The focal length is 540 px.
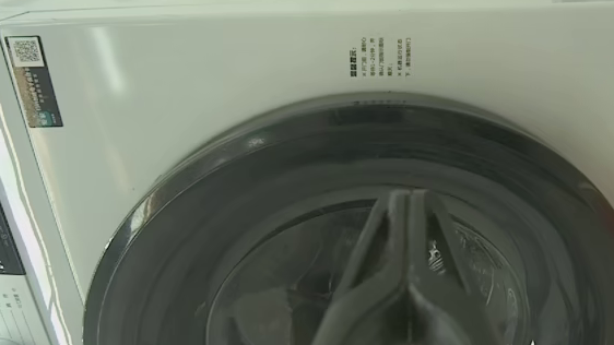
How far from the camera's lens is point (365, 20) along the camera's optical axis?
40.0 cm

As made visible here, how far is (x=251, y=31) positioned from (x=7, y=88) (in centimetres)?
18.2

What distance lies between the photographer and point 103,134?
0.44m

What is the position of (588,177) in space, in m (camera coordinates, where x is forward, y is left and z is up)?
(0.407, -0.227, -0.003)

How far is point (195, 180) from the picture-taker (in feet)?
1.42

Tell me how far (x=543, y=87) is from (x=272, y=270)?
11.24 inches

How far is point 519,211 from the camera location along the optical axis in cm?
42.9

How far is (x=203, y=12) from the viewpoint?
41.1 centimetres

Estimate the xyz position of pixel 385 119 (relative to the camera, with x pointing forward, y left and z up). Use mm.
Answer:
(402, -57, 39)

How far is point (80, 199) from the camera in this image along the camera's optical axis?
18.27 inches

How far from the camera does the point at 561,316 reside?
0.46 metres

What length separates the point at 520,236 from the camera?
443mm

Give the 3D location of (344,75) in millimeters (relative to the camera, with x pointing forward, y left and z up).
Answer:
(414, -29, 72)

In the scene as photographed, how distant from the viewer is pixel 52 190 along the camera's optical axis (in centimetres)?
46.7

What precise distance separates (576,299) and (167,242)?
34.7 centimetres

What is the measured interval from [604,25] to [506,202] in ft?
0.53

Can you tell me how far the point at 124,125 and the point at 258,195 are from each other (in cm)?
10.8

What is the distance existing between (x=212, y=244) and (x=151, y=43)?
0.16 metres
